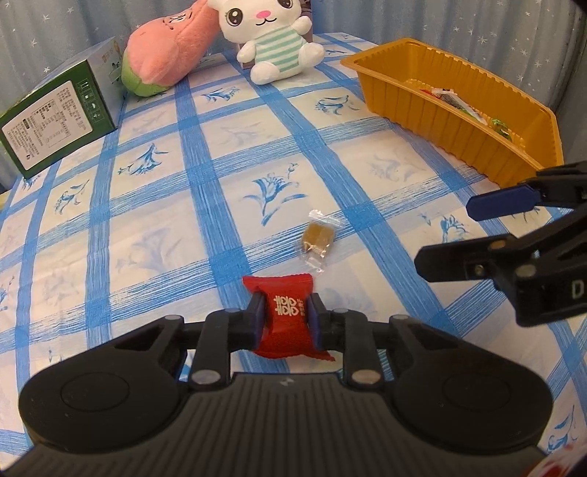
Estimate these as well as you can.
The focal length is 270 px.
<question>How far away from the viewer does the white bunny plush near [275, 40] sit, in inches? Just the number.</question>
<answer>12.6</answer>
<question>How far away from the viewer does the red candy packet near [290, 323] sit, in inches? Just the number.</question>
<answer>5.4</answer>
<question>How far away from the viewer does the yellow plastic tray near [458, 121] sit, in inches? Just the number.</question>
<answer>8.3</answer>
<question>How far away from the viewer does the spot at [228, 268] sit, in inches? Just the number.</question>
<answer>7.9</answer>
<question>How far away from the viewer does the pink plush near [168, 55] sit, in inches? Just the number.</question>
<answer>12.7</answer>
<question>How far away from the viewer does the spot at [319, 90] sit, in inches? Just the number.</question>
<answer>13.7</answer>
